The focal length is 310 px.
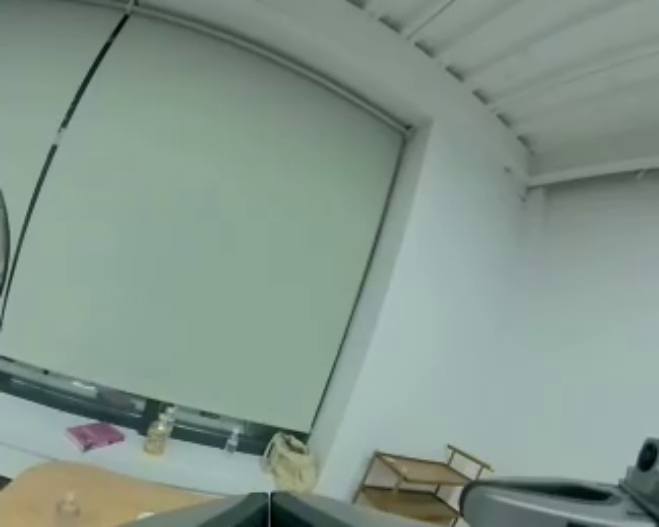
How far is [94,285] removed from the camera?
1169 millimetres

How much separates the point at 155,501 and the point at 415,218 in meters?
1.835

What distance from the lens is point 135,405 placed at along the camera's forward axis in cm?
133.4

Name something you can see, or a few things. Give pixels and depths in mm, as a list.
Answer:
- table [35, 513]: 410 mm

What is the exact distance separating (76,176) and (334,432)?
1.856 m

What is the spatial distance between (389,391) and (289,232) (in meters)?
1.031

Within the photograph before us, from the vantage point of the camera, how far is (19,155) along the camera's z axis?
1049 mm

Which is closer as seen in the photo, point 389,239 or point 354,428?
point 354,428

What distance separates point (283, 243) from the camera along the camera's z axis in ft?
5.338

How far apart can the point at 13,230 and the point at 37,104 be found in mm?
657

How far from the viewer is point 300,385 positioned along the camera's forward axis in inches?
63.36

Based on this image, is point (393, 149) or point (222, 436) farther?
point (393, 149)

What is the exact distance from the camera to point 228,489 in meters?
1.138

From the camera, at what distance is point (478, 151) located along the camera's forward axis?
83.93 inches

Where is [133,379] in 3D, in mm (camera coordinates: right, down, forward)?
(-934, 521, 1199)

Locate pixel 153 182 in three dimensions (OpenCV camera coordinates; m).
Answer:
(-0.811, -0.427, 1.348)

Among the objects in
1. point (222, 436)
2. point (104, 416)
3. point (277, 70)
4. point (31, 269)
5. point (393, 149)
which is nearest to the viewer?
point (31, 269)

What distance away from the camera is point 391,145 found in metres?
2.022
